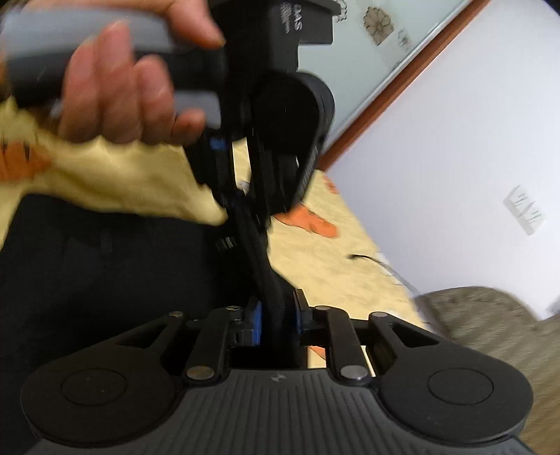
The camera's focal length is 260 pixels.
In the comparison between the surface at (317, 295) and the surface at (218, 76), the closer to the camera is the surface at (218, 76).
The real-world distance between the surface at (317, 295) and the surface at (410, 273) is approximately 78cm.
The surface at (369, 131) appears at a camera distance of 111cm.
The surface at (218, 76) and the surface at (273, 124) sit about 4cm from each other.
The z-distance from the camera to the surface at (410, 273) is 96cm.
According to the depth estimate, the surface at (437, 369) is 5cm from the camera.
